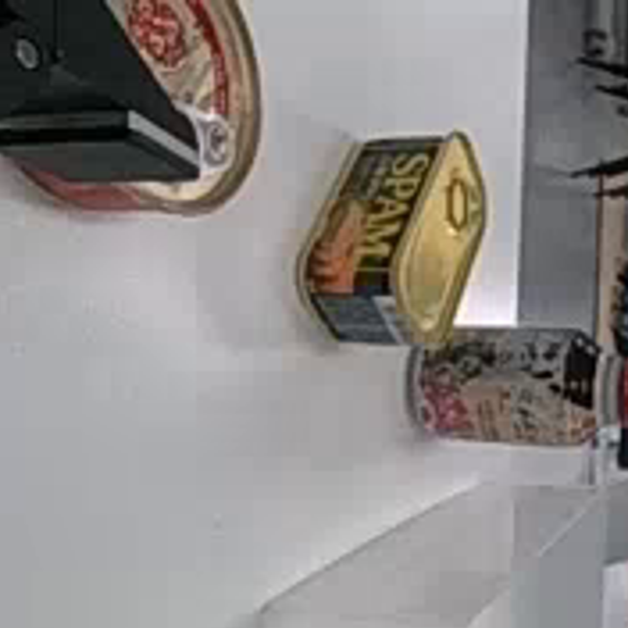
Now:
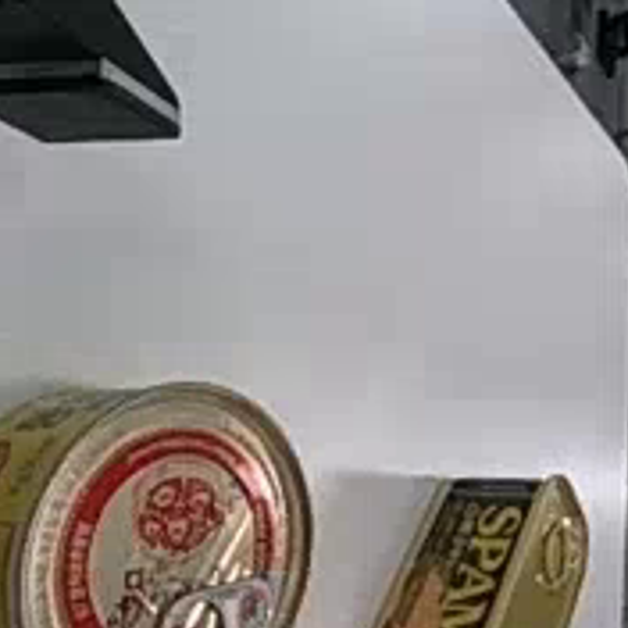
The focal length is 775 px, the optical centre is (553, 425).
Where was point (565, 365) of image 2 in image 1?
[463, 81]
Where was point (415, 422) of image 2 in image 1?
[331, 78]
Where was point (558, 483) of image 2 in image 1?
[460, 140]
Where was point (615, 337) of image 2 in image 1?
[509, 71]
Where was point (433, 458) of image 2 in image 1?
[348, 118]
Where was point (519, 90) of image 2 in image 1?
out of view
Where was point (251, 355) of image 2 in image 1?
out of view
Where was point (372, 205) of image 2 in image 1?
out of view
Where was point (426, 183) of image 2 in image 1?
out of view
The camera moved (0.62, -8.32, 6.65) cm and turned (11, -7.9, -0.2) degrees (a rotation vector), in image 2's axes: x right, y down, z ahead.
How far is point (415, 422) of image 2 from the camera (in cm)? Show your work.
Same point in image 1: (331, 78)
Lens distortion: small
With the camera's turn undone = (331, 78) rotated by (-11, 7.9, 0.2) degrees = (454, 251)
Shift in y = 251 − 422 = -171 px
Pixels from centre = 251 − 425 = -174 px
Depth = (focal length × move down − pixels from centre × move ahead) / shift = (775 × (-8.32) − (-174) × 6.65) / (-171) = (-6448 − (-1157.1)) / (-171) = -5290.9 / (-171) = 30.9 cm
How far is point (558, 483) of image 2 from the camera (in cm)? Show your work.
Same point in image 1: (460, 140)
Lens distortion: small
With the camera's turn undone = (460, 140) rotated by (-11, 7.9, 0.2) degrees = (570, 301)
Shift in y = 301 − 483 = -182 px
Pixels from centre = 301 − 425 = -124 px
Depth = (focal length × move down − pixels from centre × move ahead) / shift = (775 × (-8.32) − (-124) × 6.65) / (-182) = (-6448 − (-824.6)) / (-182) = -5623.4 / (-182) = 30.9 cm
